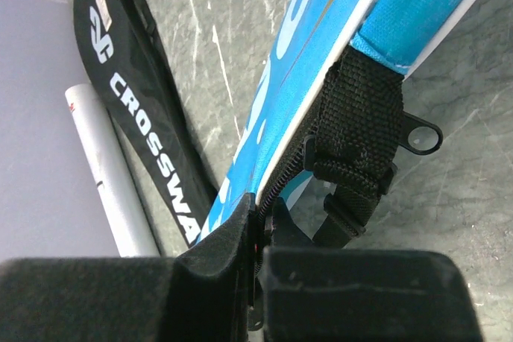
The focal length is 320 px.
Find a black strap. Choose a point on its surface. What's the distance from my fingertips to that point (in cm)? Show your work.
Where the fingertips would meet: pixel (266, 202), depth ≈ 14.9 cm
Black strap: pixel (360, 97), depth ≈ 10.1 cm
Ahead = object depth − fingertip depth = 10.1 − 14.9 = -4.8 cm
Right of the fingertips ≈ 3.1 cm
Down from the fingertips ≈ -3.9 cm
Straight-line distance = √(ahead² + right² + down²) = √((-4.8)² + 3.1² + (-3.9)²) = 6.9 cm
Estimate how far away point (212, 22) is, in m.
0.392
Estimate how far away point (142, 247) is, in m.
0.605
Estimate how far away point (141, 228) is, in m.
0.618
